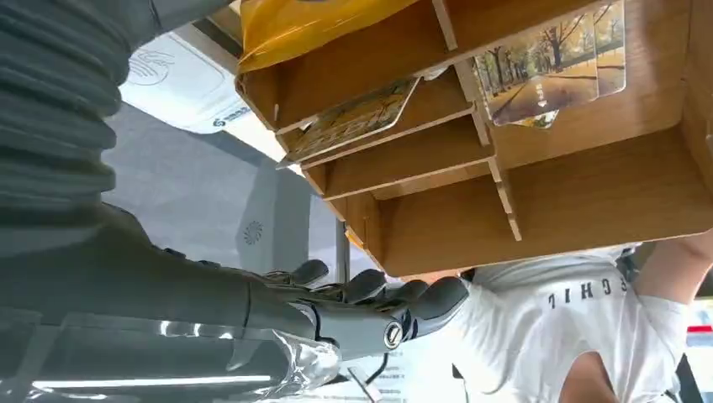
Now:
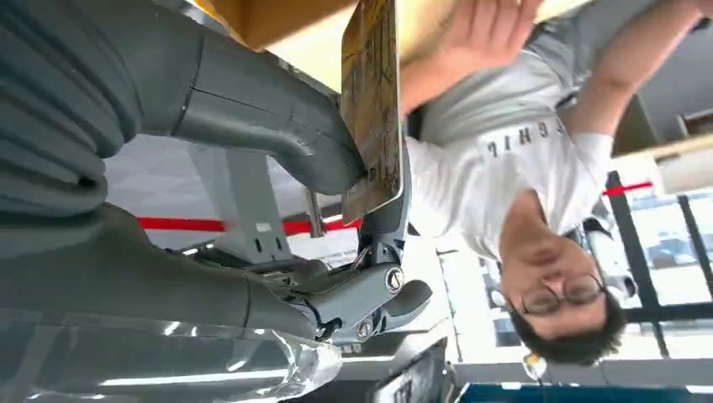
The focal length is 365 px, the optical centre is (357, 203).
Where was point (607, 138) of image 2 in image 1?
[684, 307]
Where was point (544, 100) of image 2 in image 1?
[605, 256]
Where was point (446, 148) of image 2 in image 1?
[502, 296]
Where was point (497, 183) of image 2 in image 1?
[556, 340]
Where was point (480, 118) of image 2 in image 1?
[539, 269]
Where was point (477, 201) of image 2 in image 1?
[533, 358]
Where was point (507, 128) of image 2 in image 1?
[568, 281]
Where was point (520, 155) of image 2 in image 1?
[581, 311]
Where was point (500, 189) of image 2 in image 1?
[560, 348]
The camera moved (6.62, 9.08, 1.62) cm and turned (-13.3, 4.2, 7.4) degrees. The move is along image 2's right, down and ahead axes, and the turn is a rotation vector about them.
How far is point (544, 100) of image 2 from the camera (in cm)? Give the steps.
In image 1: (605, 256)
Lens distortion: small
Without the rotation = (605, 256) rotated by (13.3, -4.2, -7.4) degrees = (568, 141)
Parallax in y = 141 - 100 = 41 px
Pixels from centre = 141 - 203 = -62 px
Depth = (focal length * move down - pixels from centre * move ahead) / parallax = (365 * 9.08 - (-62) * 1.62) / 41 = (3314.2 - (-100.44)) / 41 = 3414.64 / 41 = 83.3 cm
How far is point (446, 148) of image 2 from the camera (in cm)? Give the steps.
In image 1: (502, 296)
Lens distortion: small
Without the rotation = (502, 296) rotated by (13.3, -4.2, -7.4) degrees = (473, 192)
Parallax in y = 192 - 148 = 44 px
Pixels from centre = 192 - 203 = -11 px
Depth = (focal length * move down - pixels from centre * move ahead) / parallax = (365 * 9.08 - (-11) * 1.62) / 44 = (3314.2 - (-17.82)) / 44 = 3332.02 / 44 = 75.7 cm
